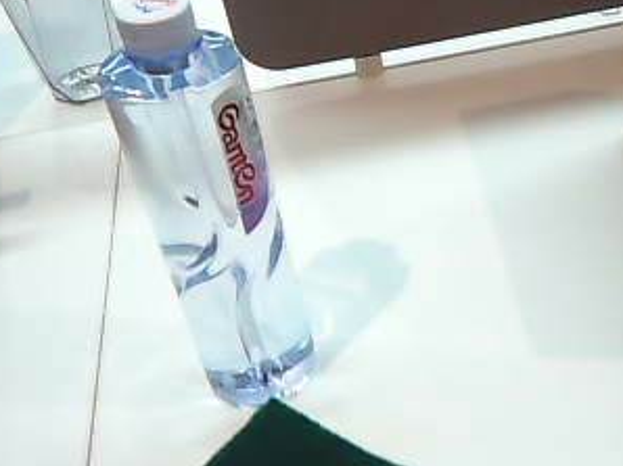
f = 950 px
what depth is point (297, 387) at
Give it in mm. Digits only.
544
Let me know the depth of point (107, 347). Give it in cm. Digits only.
60.1
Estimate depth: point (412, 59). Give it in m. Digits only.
0.801
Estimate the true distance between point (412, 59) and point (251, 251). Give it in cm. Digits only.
37.9
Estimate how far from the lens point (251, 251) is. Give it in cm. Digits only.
47.6
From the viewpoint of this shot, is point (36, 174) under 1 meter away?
Yes.
